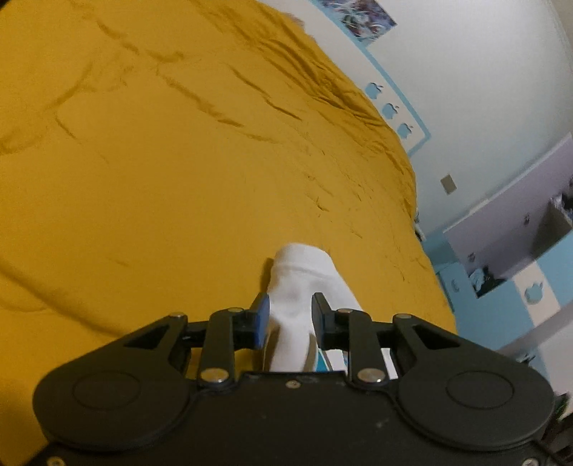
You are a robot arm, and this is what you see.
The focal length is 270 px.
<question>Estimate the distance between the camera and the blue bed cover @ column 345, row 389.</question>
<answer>I can't answer that: there isn't a blue bed cover in the photo.</answer>
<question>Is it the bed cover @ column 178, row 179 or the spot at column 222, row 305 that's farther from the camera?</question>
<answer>It would be the bed cover @ column 178, row 179.</answer>
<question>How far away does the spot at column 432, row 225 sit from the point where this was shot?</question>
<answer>About 2118 mm from the camera.</answer>
